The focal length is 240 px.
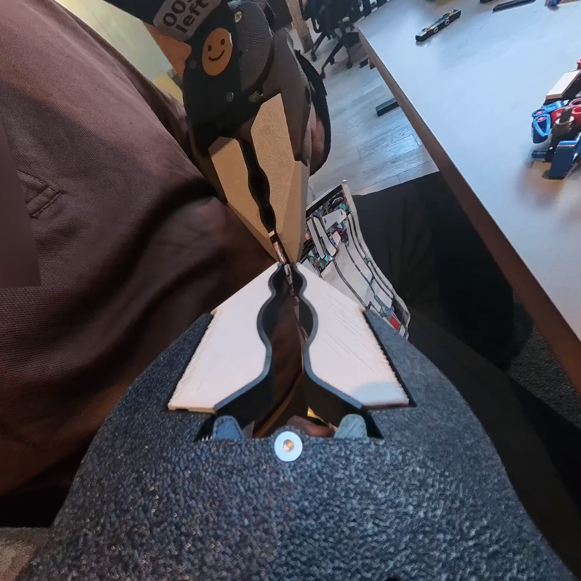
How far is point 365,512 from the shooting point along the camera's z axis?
4.3cm

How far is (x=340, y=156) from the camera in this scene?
5.501ft

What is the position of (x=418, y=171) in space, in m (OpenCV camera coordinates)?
(0.637, -0.593, 1.217)

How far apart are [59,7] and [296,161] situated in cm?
29.1

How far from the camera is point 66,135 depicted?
0.183 metres

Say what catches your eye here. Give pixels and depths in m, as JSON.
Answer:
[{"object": "thin sticker sheet", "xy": [349, 251], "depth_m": 0.206}]

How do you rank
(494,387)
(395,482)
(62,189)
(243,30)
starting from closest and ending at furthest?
(395,482), (243,30), (62,189), (494,387)

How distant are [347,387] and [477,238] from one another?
0.392 metres

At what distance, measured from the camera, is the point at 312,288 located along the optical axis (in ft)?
0.367

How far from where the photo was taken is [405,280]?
35.4 cm

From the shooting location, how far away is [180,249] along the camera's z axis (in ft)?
0.694

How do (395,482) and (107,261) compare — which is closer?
(395,482)

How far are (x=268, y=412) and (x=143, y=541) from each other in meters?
0.210

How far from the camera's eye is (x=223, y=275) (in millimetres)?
220

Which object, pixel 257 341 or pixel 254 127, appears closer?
pixel 257 341

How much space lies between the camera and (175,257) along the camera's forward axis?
206mm

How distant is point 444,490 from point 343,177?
1.678 m

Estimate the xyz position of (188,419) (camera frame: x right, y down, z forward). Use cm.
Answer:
(-2.5, 3.2, 6.0)
